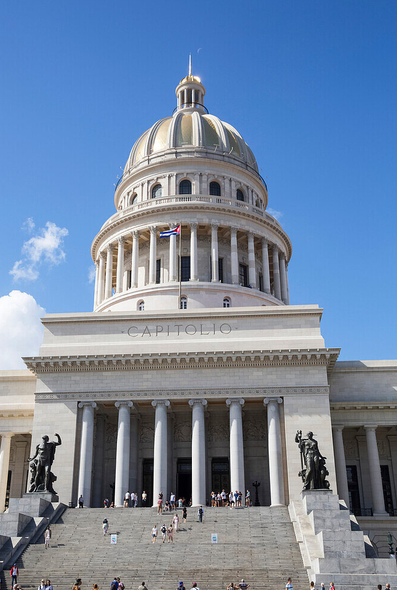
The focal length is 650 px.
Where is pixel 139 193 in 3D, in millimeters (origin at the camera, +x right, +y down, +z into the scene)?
(-6070, -10411, 66637)

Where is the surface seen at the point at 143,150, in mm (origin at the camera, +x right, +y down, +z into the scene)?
(-5846, -15453, 69146)

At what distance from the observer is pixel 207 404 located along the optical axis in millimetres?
43978

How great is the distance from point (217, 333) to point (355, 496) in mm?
15121

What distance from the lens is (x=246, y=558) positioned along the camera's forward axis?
2985 centimetres

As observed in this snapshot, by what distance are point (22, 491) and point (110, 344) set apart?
1328cm

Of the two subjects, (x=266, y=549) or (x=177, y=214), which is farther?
(x=177, y=214)

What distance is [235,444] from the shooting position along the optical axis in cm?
4250

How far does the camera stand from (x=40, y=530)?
34.0 meters

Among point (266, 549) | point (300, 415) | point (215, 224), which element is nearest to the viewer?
point (266, 549)

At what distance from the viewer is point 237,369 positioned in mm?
44223

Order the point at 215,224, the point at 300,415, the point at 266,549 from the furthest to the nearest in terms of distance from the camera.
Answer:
the point at 215,224 > the point at 300,415 > the point at 266,549

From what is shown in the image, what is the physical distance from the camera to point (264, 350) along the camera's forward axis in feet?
142

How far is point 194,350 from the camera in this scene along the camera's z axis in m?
45.0

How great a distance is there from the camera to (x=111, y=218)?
6444 cm

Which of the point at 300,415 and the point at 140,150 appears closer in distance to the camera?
the point at 300,415

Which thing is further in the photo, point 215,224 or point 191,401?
point 215,224

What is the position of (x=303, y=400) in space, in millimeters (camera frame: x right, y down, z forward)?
(7018, 7039, 43220)

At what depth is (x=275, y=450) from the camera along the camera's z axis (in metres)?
42.2

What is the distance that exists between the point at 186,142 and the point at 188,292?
1819cm

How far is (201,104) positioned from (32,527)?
55419 millimetres

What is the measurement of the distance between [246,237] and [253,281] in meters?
5.32

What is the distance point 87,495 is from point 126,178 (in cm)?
3716
